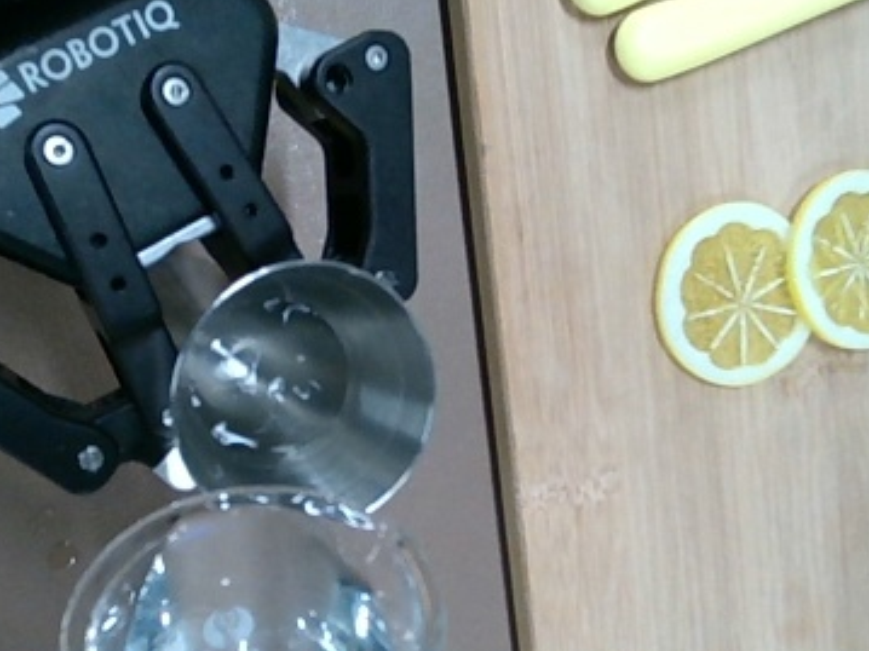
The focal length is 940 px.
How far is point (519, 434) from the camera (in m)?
0.295
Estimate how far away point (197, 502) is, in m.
0.166
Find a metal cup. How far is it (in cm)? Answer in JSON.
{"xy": [301, 388], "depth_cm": 17.5}
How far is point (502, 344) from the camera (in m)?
0.291
